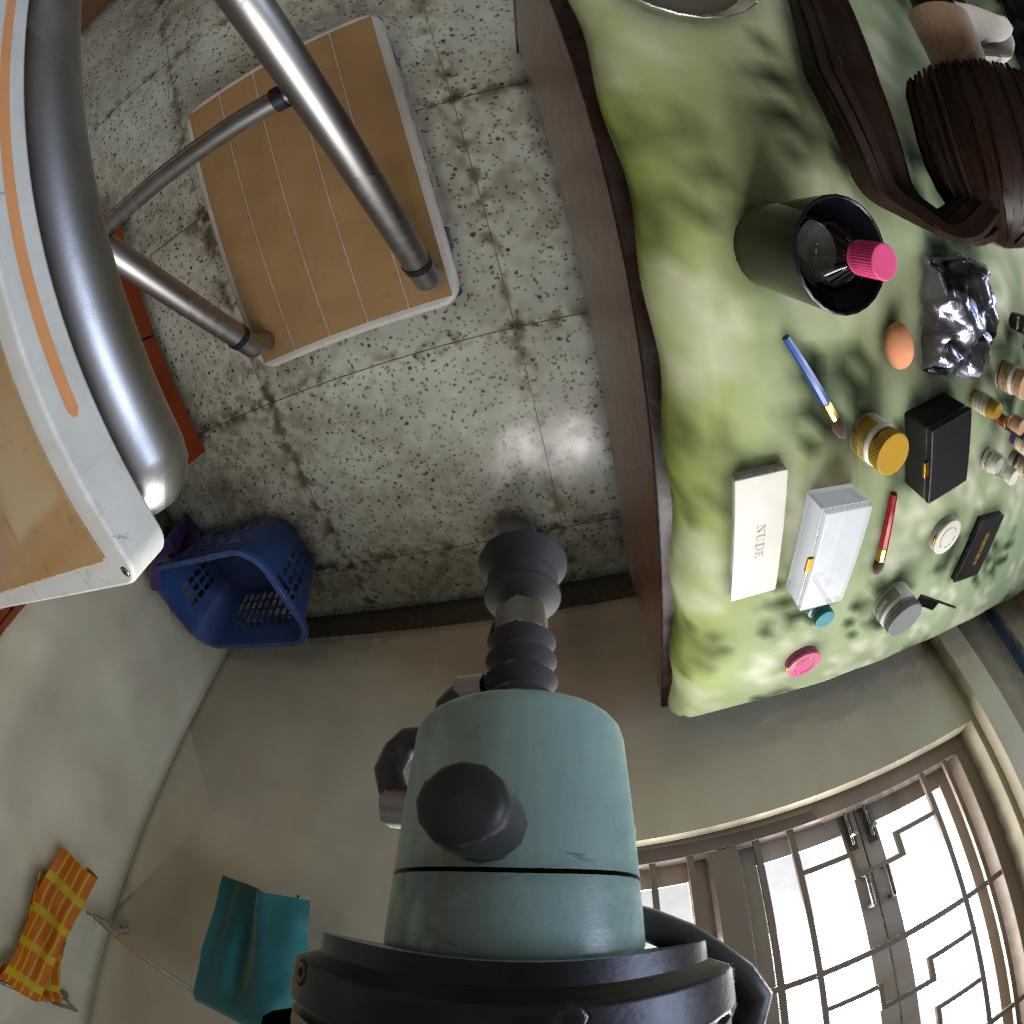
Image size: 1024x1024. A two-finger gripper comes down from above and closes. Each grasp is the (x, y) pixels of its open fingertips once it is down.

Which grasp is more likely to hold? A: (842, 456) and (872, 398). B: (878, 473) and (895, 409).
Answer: B

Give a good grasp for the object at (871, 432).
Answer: [[861, 469], [893, 415]]

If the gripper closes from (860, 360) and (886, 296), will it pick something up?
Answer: No

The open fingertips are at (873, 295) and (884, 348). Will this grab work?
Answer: No

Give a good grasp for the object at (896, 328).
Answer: [[878, 372], [903, 311]]

